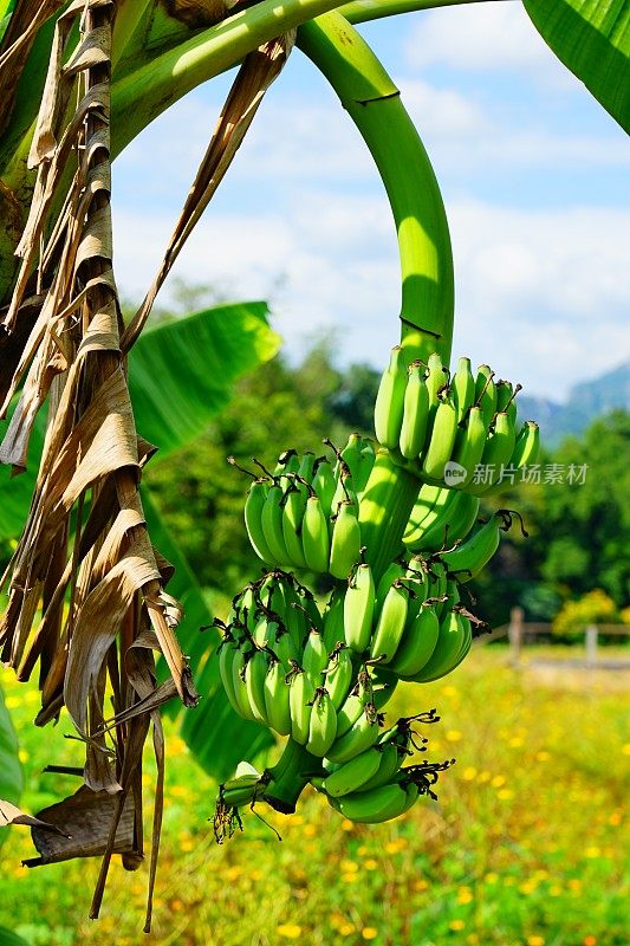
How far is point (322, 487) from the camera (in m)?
2.849
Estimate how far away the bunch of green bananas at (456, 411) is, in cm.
276.8
